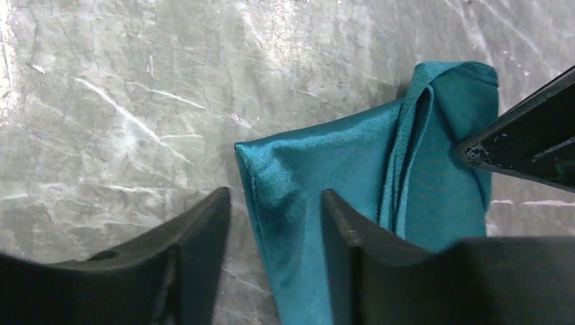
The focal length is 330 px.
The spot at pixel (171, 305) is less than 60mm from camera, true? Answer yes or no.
No.
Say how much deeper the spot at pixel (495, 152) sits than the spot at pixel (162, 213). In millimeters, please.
34mm.
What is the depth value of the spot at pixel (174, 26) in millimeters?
142mm.
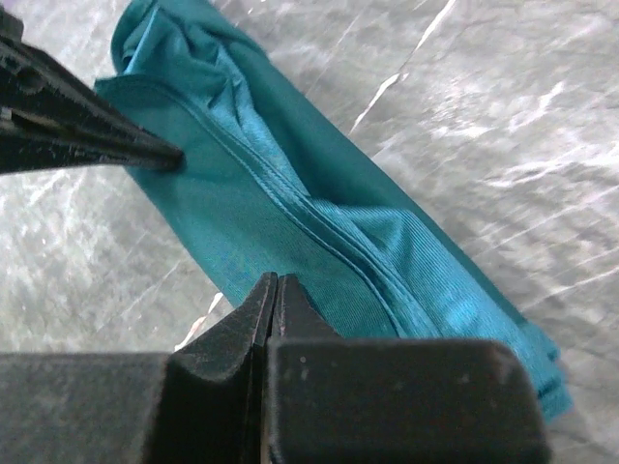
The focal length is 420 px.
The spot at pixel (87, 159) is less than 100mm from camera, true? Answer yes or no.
No.
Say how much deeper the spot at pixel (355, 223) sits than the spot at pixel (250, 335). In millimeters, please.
61mm.
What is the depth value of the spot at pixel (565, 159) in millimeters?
123mm.
